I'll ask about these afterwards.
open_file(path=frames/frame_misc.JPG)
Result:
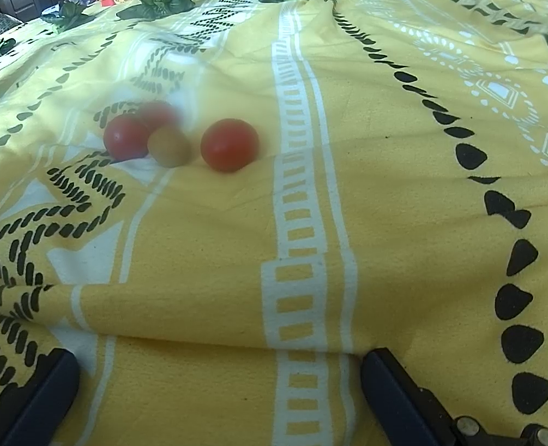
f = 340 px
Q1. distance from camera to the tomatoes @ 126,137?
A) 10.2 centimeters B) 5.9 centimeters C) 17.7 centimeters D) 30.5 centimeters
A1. C) 17.7 centimeters

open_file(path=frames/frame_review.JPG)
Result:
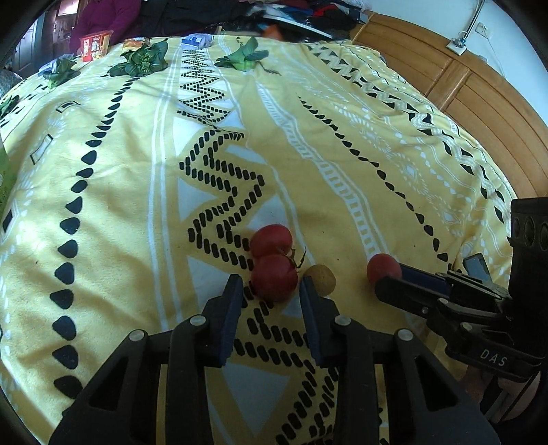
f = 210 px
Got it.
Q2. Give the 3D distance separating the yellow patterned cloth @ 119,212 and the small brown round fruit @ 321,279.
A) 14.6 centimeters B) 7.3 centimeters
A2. A) 14.6 centimeters

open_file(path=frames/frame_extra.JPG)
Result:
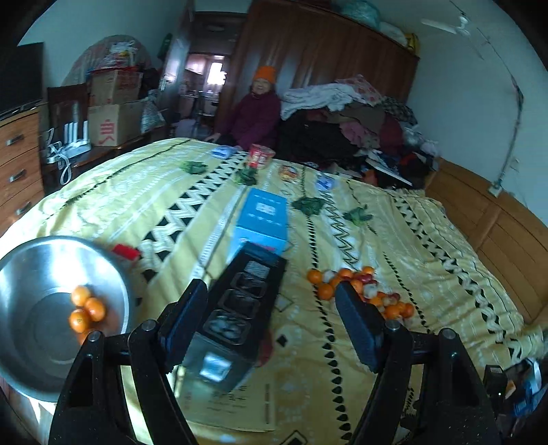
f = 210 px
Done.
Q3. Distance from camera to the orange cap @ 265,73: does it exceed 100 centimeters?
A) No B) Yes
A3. B) Yes

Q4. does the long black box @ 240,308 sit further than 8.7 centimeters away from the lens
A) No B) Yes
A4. B) Yes

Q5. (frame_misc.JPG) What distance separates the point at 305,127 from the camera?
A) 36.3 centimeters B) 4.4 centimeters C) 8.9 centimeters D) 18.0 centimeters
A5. D) 18.0 centimeters

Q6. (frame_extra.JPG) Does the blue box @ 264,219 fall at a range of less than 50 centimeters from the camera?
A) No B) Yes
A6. B) Yes

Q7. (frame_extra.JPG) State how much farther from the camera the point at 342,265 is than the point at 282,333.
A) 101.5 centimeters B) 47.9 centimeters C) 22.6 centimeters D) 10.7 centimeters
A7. C) 22.6 centimeters

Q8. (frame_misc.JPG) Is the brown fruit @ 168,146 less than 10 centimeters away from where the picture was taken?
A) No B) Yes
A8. A) No

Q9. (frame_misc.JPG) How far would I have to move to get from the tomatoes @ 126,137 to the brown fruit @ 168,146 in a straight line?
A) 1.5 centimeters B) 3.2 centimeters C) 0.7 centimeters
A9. B) 3.2 centimeters

